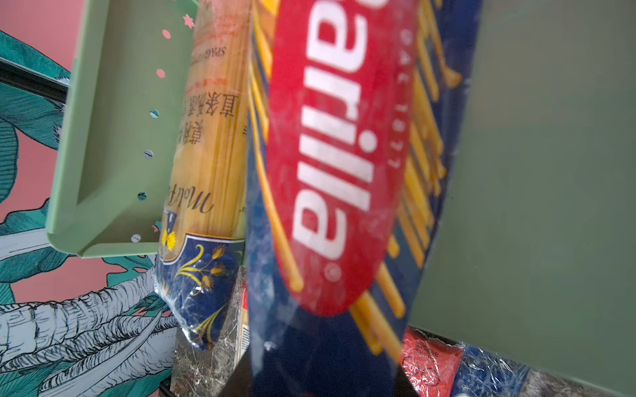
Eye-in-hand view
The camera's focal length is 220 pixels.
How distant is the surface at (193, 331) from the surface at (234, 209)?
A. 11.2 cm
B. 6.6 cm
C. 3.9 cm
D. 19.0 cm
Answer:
B
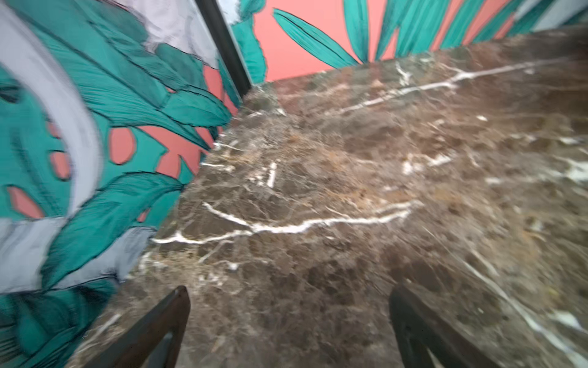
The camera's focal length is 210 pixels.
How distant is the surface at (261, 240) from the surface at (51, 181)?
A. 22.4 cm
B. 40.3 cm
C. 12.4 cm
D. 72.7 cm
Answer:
A
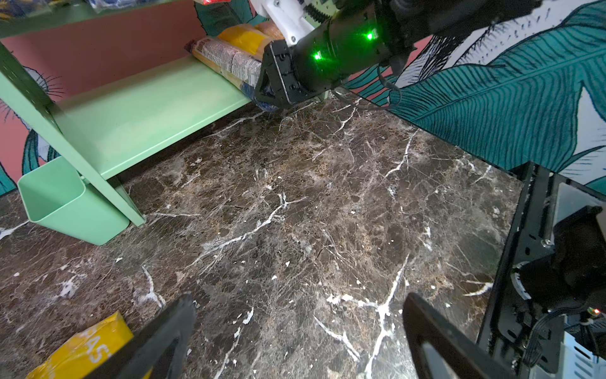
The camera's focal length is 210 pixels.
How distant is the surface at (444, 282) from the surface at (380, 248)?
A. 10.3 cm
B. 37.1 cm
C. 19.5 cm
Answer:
A
